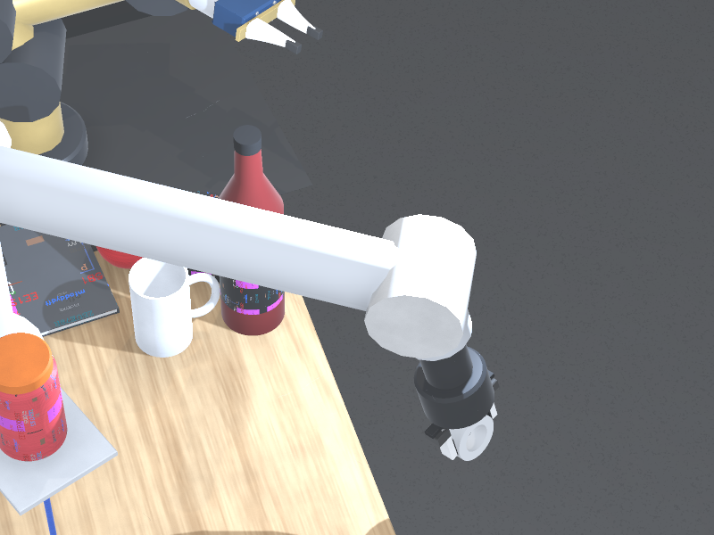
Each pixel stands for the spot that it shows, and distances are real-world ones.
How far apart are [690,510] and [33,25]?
1430 mm

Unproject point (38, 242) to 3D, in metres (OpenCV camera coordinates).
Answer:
(-0.389, -0.031, 2.260)

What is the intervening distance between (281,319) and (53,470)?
0.53 metres

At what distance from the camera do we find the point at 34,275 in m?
2.23

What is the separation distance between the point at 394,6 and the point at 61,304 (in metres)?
1.78

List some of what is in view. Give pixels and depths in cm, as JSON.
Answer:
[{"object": "mug", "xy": [165, 306], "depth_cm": 209.2}]

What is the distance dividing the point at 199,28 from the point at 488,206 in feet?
3.53

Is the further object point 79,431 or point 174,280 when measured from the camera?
point 174,280

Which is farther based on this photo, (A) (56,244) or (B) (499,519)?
(B) (499,519)

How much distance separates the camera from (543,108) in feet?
11.96

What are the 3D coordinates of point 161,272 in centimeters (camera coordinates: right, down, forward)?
(-22.6, 0.6, 214.5)

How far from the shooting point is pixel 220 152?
237.6 cm

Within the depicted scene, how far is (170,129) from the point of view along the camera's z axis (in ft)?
7.88

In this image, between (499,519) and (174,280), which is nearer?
(174,280)

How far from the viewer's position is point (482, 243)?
3415mm

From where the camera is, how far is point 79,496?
2037 mm

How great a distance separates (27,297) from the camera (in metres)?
2.20

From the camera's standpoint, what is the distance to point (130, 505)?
2031 millimetres
